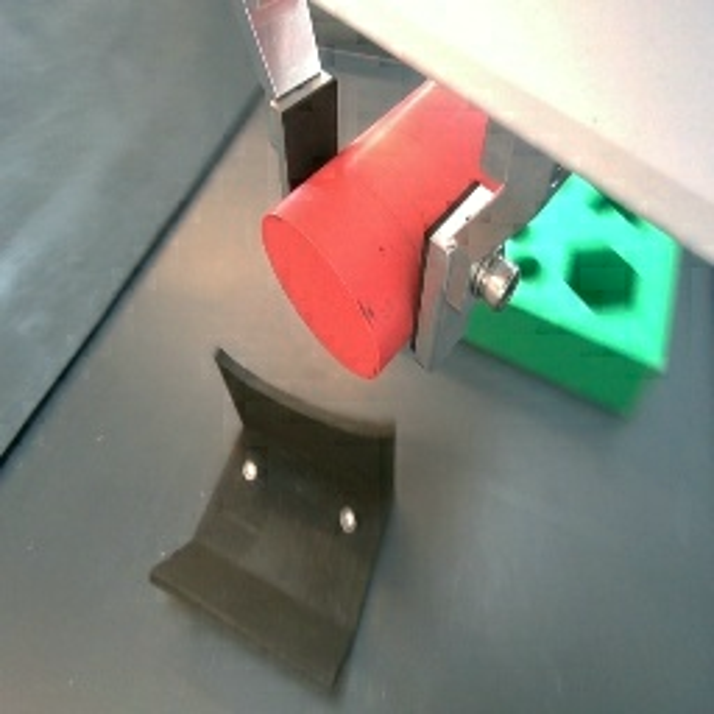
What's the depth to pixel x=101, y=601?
28.8 cm.
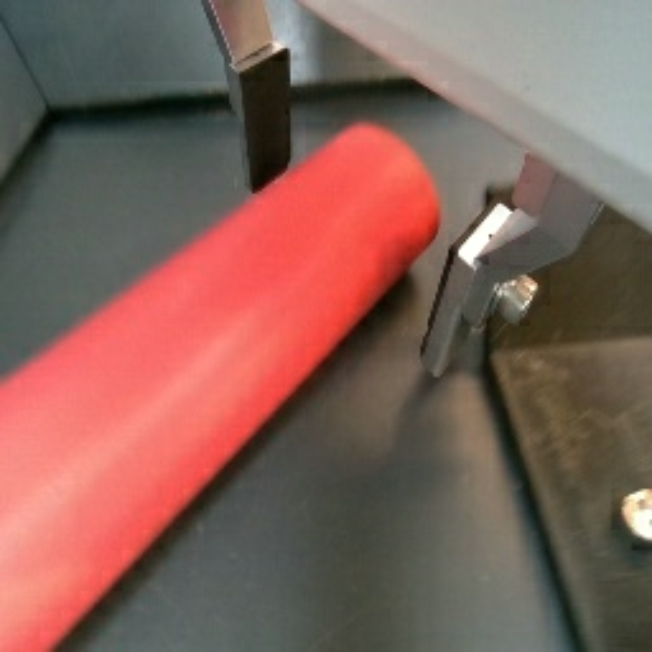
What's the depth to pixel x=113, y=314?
10.2 cm.
